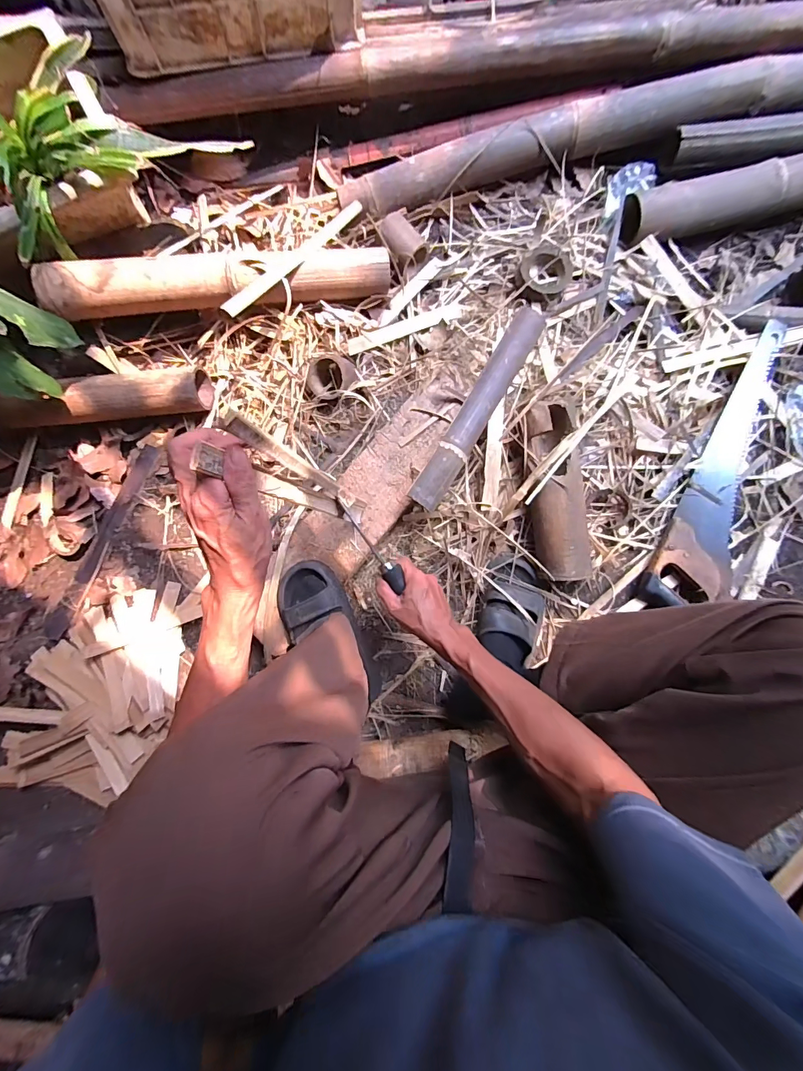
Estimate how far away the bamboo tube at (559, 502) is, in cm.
63.9
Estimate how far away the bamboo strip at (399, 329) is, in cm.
72.4
